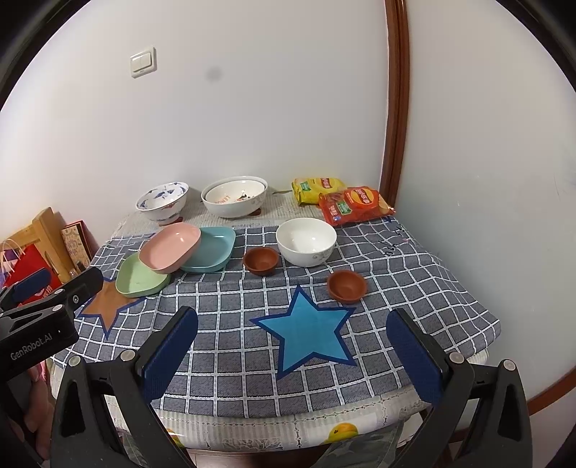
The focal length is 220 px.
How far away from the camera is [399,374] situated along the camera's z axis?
0.855 feet

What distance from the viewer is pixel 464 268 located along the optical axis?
1.527 ft

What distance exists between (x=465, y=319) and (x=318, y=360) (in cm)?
30.2

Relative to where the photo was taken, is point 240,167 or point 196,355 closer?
point 196,355

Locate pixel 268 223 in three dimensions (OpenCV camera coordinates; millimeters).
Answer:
(-65, -57, 574)

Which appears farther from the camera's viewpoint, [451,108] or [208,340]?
[451,108]

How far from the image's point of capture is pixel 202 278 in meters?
0.425

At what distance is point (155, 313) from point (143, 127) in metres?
0.594

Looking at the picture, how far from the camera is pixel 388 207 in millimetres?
567

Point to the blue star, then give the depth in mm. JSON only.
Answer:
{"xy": [306, 329], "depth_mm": 339}

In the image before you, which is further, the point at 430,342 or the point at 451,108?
the point at 451,108

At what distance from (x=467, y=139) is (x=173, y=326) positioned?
64.4 centimetres

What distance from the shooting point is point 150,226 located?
0.597 meters

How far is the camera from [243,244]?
20.19 inches

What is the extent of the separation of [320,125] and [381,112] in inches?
9.08

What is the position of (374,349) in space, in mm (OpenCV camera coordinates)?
(127, 162, 300)

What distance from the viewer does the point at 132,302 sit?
0.364m

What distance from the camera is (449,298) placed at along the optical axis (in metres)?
0.356
